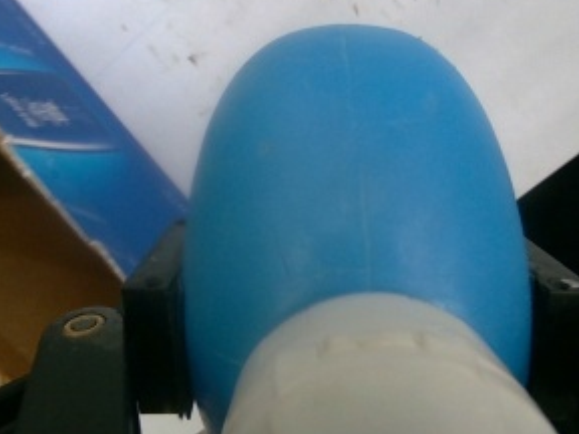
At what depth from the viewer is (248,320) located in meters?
0.068

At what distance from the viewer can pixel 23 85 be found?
0.249 metres

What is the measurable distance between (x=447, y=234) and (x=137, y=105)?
33.1cm

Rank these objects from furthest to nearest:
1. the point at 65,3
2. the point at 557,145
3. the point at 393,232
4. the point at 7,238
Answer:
the point at 557,145
the point at 65,3
the point at 7,238
the point at 393,232

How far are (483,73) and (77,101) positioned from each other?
0.308m

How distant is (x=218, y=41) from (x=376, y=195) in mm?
311

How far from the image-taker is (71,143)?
10.00 inches

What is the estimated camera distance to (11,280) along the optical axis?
279mm

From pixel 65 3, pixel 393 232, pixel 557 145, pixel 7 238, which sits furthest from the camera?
pixel 557 145

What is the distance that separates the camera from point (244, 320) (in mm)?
68

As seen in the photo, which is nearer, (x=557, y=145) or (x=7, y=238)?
(x=7, y=238)

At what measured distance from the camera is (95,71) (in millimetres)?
344

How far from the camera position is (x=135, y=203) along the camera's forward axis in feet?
0.911

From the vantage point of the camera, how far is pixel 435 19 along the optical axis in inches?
13.24

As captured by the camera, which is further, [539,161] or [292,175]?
[539,161]

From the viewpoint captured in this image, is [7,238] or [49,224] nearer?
[7,238]

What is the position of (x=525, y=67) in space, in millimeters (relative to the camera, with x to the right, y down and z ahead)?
(188, -120, 344)

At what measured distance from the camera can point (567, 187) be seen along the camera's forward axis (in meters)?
0.472

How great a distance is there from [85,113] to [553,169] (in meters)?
0.371

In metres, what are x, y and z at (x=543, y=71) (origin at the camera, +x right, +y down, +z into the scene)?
(0.203, -0.117, 0.345)

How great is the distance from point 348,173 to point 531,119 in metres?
0.348

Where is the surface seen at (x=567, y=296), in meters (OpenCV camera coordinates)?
(0.048, 0.014, 0.075)

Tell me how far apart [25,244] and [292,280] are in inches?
12.22
